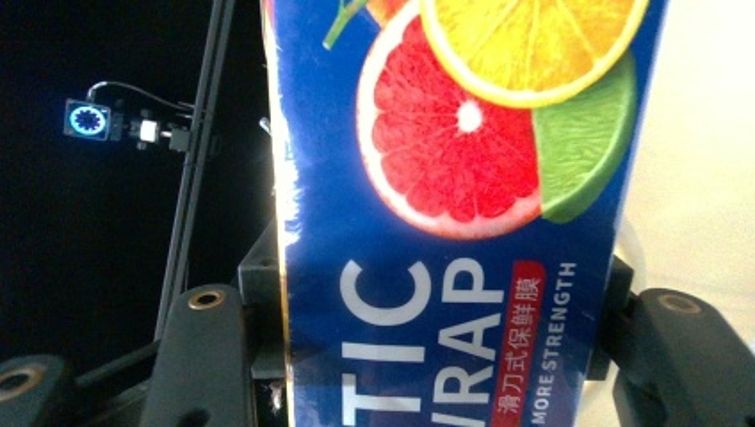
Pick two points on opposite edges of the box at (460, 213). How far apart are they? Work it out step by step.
Actual size ≈ 5.7 cm
Opposite edges: (278, 213), (618, 213)
Size in the image = 618 − 278 = 340 px
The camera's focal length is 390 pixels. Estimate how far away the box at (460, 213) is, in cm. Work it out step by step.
Distance from the camera = focal length × actual size / size in the image = 390 × 5.7 / 340 = 6.5 cm
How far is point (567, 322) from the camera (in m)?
0.07
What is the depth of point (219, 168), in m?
0.86
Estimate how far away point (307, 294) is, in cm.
7.1
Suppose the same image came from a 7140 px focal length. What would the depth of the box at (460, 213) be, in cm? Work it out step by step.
Distance from the camera = focal length × actual size / size in the image = 7140 × 5.7 / 340 = 119.7 cm
